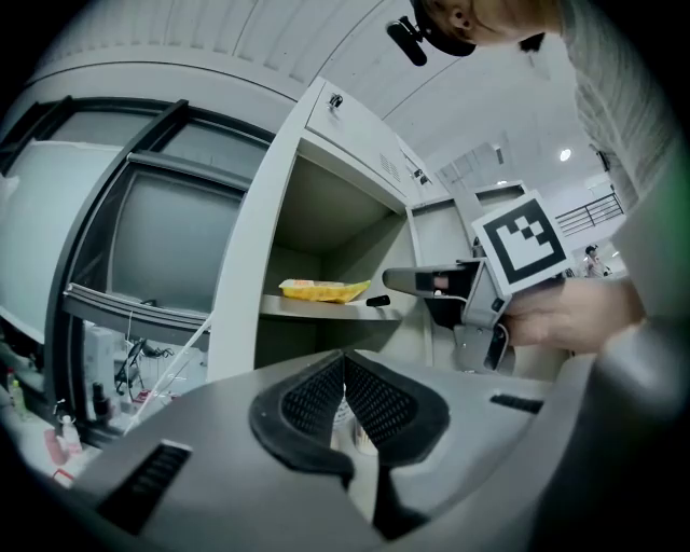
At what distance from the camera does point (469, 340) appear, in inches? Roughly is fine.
5 inches
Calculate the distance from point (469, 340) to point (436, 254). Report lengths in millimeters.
189 millimeters
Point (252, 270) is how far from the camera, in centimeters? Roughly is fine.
11 centimeters
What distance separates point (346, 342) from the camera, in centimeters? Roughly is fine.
42 centimeters
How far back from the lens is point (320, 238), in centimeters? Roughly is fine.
50 centimeters
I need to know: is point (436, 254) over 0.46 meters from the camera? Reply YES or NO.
NO
